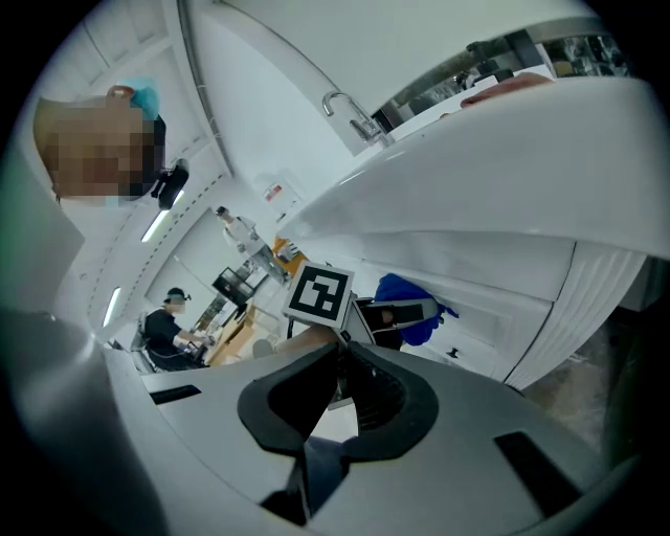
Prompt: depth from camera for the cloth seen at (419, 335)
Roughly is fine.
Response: ~0.2 metres

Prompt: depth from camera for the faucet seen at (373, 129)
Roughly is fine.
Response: ~0.4 metres

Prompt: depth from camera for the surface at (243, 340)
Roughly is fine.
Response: ~1.4 metres

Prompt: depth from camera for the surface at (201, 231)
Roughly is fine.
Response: ~3.5 metres

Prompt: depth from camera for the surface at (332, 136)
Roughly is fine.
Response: ~0.7 metres

